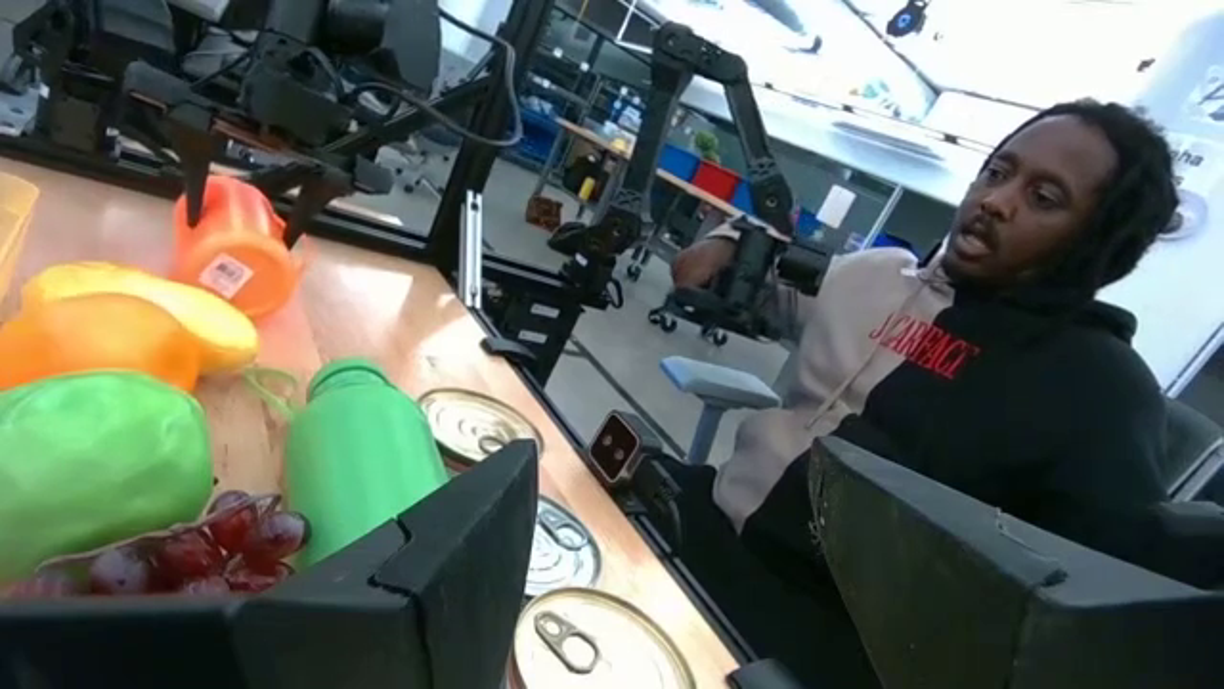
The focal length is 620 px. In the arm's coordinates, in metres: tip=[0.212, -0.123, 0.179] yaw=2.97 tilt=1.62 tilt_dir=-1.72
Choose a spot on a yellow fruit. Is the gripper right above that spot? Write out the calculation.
Yellow fruit: pixel (215, 322)
Spot straight below the gripper: below the image
Error right in the image ≈ -0.209 m
Error up in the image ≈ 0.246 m
Image right, in the arm's axes = (cos(yaw), sin(yaw)) = (cos(2.97), sin(2.97)) = (-0.985, 0.171)
Image up, in the arm's axes = (-sin(yaw), cos(yaw)) = (-0.171, -0.985)
Move = error right × image right + error up × image up = -0.209 × (-0.985, 0.171) + 0.246 × (-0.171, -0.985) = (0.164, -0.278) m
Goal = tip + move = (0.212, -0.123) + (0.164, -0.278) = (0.376, -0.401) m
Distance to move = √(0.164² + (-0.278)²) = 0.323 m
Lined up (within 0.02 m)? 0.323 ≥ 0.02, so no
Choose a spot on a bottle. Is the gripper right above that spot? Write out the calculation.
Bottle: pixel (364, 460)
Spot straight below the gripper: below the image
Error right in the image ≈ -0.081 m
Error up in the image ≈ 0.147 m
Image right, in the arm's axes = (cos(yaw), sin(yaw)) = (cos(2.97), sin(2.97)) = (-0.985, 0.171)
Image up, in the arm's axes = (-sin(yaw), cos(yaw)) = (-0.171, -0.985)
Move = error right × image right + error up × image up = -0.081 × (-0.985, 0.171) + 0.147 × (-0.171, -0.985) = (0.055, -0.159) m
Goal = tip + move = (0.212, -0.123) + (0.055, -0.159) = (0.267, -0.282) m
Distance to move = √(0.055² + (-0.159)²) = 0.168 m
Lined up (within 0.02 m)? 0.168 ≥ 0.02, so no
